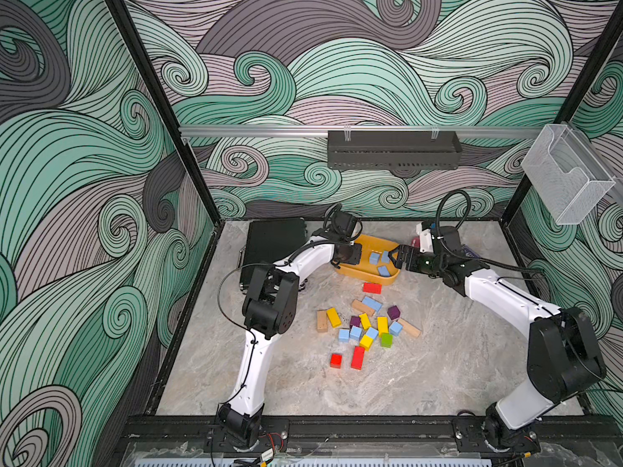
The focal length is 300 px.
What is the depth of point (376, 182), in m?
1.15
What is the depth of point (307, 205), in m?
1.21
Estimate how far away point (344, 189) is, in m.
1.18
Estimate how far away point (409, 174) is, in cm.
112.7
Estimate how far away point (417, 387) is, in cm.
82.9
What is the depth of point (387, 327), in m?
0.92
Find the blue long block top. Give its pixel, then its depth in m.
(372, 303), 0.980 m
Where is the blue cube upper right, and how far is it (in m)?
(396, 328), 0.912 m
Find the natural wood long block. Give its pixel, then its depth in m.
(409, 328), 0.928 m
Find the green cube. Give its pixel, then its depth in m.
(386, 340), 0.912 m
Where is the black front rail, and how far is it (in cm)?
(425, 427), 76.9 cm
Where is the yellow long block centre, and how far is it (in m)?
(382, 324), 0.937 m
